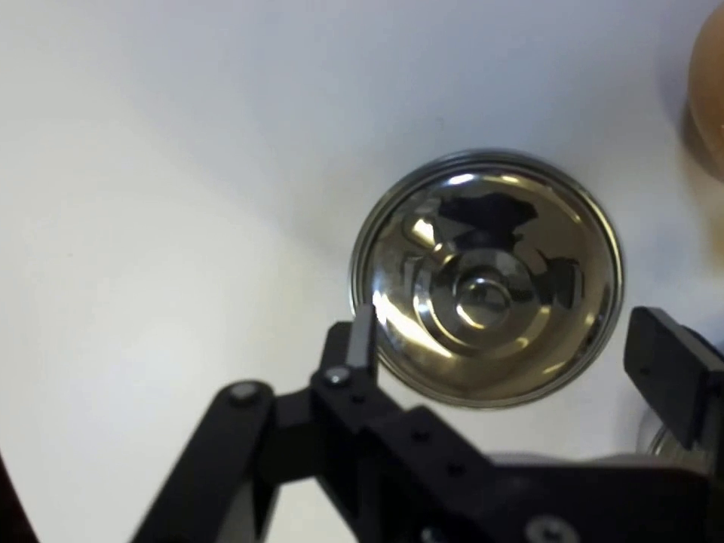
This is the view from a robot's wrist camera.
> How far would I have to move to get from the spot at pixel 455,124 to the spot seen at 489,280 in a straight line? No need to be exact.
5cm or so.
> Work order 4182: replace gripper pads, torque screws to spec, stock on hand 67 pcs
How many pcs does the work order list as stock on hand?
It lists 67 pcs on hand.
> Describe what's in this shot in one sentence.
A shiny round metal lid or dish sits on a white surface, with black gripper parts along the bottom and right and part of a tan rounded object at the upper right.
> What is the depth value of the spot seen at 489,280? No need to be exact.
19cm.
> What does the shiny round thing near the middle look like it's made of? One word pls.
Metal
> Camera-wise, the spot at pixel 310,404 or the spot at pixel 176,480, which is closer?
The spot at pixel 176,480 is closer to the camera.
